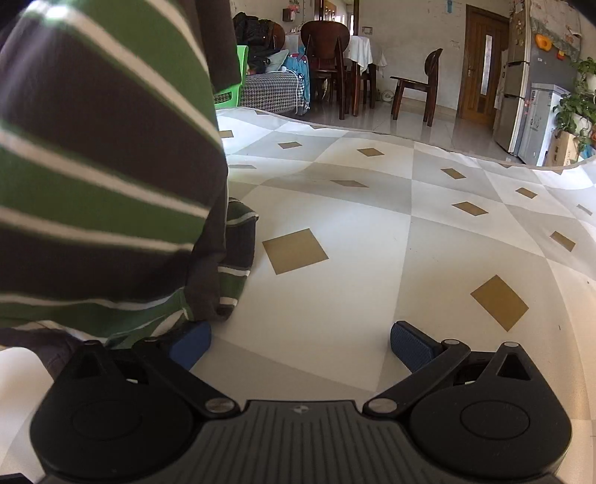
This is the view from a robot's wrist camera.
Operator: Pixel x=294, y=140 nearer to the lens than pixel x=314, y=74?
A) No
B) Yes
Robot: B
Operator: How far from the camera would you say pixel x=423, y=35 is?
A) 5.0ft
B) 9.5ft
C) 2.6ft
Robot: B
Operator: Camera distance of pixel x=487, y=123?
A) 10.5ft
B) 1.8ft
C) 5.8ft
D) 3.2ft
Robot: A
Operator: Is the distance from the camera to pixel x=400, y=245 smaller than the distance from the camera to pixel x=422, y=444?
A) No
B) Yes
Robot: A
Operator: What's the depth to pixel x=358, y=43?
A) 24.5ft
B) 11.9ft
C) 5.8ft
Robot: C
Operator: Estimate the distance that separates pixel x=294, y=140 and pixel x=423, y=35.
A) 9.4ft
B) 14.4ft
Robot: B
